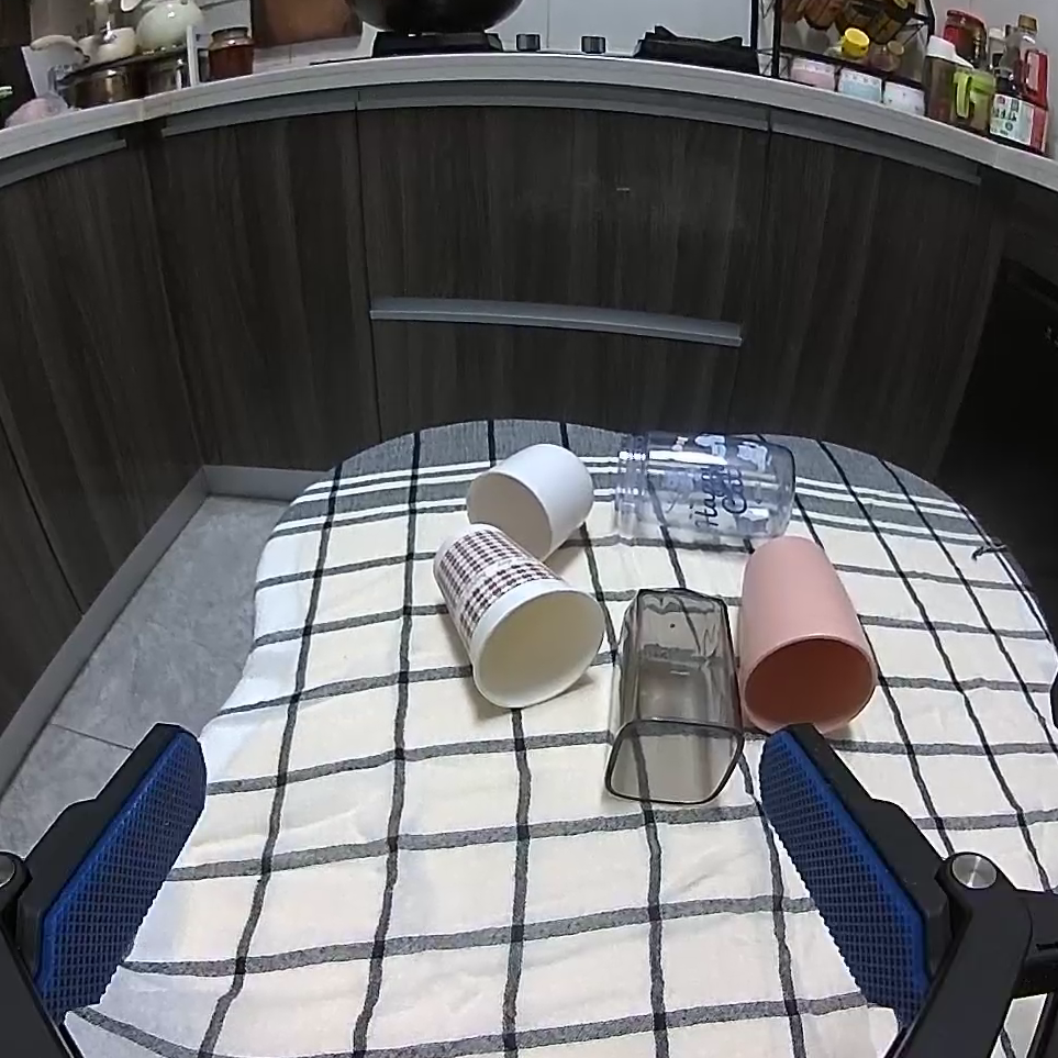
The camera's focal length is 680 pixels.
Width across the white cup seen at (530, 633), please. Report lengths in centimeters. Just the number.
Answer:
6.3
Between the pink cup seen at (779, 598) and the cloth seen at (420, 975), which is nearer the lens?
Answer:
cloth
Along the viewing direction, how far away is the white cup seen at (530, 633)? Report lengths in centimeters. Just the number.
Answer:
33.3
